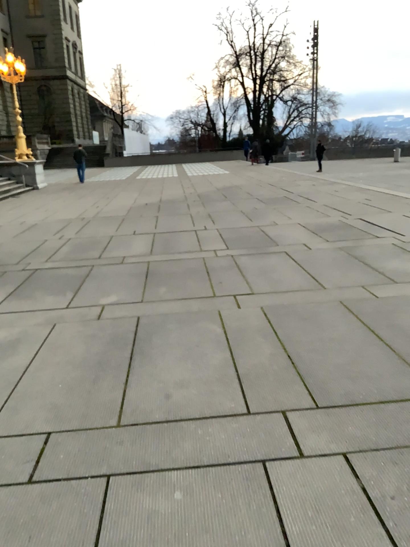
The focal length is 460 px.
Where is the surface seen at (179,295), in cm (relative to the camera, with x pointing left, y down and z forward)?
(26, 28, 473)

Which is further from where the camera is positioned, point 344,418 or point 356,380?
point 356,380

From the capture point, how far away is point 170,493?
2.04 meters

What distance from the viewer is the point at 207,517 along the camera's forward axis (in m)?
1.90

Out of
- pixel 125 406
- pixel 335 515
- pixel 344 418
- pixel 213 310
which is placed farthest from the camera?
pixel 213 310

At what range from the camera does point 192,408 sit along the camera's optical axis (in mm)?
2695

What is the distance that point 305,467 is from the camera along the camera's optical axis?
7.04 ft

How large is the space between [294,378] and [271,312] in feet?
4.00

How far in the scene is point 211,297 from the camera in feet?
15.2

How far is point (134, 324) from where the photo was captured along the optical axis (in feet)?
13.2

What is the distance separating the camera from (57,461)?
2.29 m

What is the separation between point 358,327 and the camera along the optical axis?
371 centimetres

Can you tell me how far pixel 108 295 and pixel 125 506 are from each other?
9.94ft

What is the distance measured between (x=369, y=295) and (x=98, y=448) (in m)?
3.03

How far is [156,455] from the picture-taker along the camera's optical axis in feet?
7.54

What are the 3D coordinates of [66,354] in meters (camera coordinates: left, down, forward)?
(1.06, 0.67, 3.49)

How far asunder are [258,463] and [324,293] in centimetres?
262

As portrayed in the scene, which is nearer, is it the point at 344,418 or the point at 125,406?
the point at 344,418

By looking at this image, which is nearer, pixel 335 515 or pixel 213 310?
pixel 335 515

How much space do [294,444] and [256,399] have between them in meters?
0.47

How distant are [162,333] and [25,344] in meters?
1.12

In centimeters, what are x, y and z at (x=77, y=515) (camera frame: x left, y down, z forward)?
(54, 106, 195)

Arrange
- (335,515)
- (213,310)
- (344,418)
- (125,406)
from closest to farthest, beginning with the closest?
(335,515) → (344,418) → (125,406) → (213,310)
